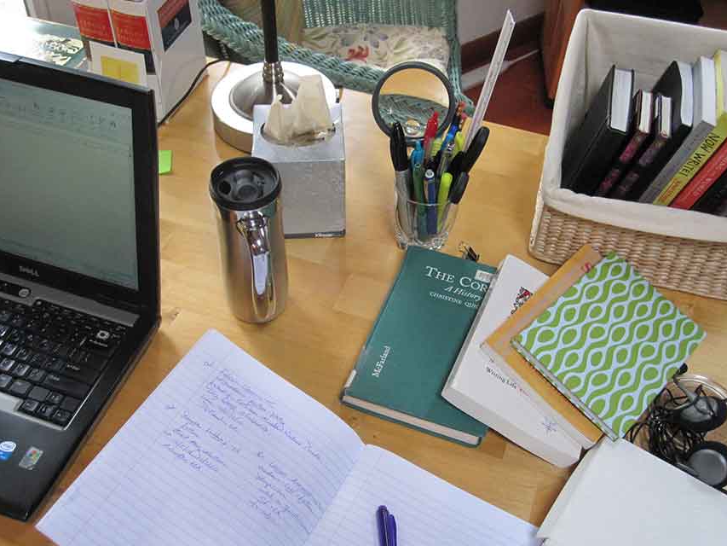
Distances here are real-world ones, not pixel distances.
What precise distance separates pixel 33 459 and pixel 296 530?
0.26 metres

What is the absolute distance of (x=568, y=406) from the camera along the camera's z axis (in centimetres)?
70

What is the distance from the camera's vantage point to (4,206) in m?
0.73

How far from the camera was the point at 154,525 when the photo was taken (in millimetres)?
628

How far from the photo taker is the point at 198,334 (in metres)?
0.79

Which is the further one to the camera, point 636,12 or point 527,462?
point 636,12

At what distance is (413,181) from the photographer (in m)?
0.82

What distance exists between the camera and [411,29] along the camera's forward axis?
1763 millimetres

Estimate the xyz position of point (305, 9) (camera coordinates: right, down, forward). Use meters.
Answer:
(-0.14, -0.65, 1.70)

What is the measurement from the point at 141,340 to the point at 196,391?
0.28 ft

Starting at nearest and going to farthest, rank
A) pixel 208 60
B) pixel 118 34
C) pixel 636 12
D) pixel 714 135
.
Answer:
pixel 714 135
pixel 118 34
pixel 208 60
pixel 636 12

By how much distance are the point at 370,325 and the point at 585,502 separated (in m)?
0.31

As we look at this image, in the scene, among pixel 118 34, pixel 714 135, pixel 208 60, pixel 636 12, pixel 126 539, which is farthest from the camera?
pixel 636 12

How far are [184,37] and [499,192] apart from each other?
0.52 metres

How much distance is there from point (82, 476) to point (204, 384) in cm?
14

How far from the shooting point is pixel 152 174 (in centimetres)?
66

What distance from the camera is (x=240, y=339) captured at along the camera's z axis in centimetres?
79

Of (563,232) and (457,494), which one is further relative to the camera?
(563,232)

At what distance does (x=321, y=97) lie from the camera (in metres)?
0.81

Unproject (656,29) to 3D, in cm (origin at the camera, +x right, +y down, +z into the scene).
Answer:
(40, -33, 91)

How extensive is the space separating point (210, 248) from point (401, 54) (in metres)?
1.02

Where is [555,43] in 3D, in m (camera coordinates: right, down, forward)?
(0.65, -0.78, 2.31)

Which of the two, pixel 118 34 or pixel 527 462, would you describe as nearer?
pixel 527 462
